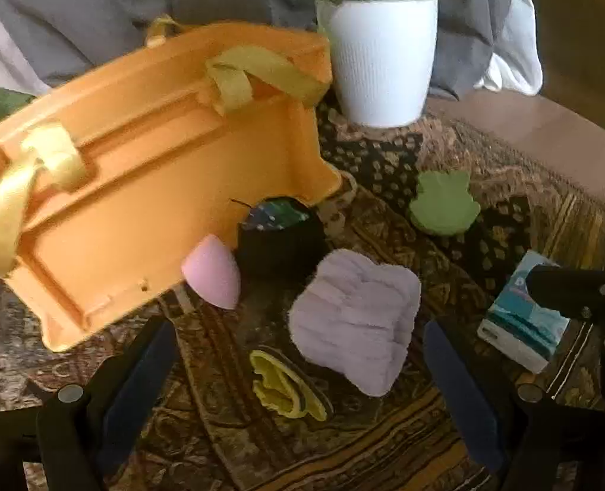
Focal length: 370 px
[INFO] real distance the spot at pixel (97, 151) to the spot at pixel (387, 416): 22.5cm
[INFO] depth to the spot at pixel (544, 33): 38.3cm
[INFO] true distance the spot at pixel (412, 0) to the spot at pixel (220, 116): 23.4cm
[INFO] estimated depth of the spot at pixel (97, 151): 17.9cm
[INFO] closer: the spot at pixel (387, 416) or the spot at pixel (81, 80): the spot at pixel (387, 416)
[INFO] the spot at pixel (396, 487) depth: 16.1cm
